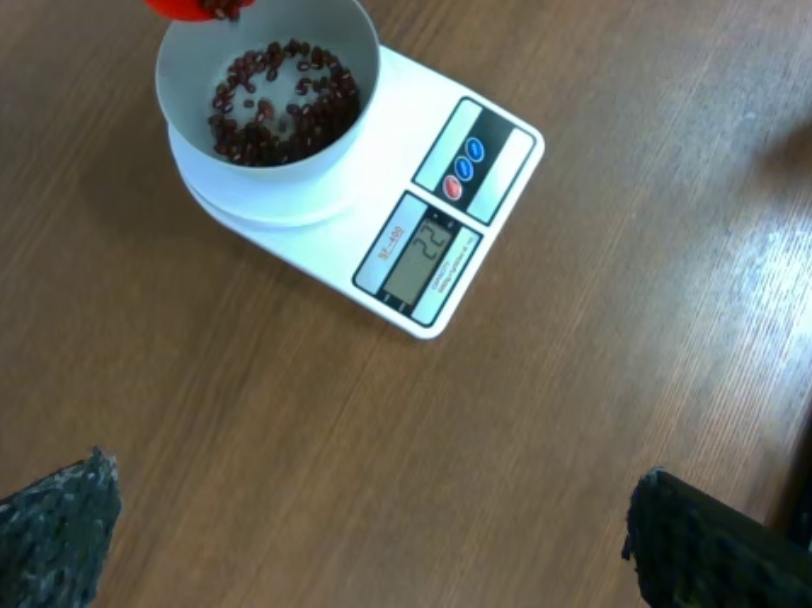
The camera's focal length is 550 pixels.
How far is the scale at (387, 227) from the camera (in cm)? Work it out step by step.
True size ≈ 15.4 cm
Edge pixels: (287, 262), (406, 58)
Size in the image = √((406 − 287)² + (262 − 58)²) = 236 px
Distance = focal length × true size ÷ size in the image = 550 × 15.4 ÷ 236 = 35.9 cm
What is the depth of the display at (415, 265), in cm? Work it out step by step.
True size ≈ 5.1 cm
Edge pixels: (397, 296), (440, 227)
Size in the image = √((440 − 397)² + (296 − 227)²) = 81 px
Distance = focal length × true size ÷ size in the image = 550 × 5.1 ÷ 81 = 34.6 cm
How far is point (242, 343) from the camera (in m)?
0.350
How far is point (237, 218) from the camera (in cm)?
33.1
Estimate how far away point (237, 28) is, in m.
0.326
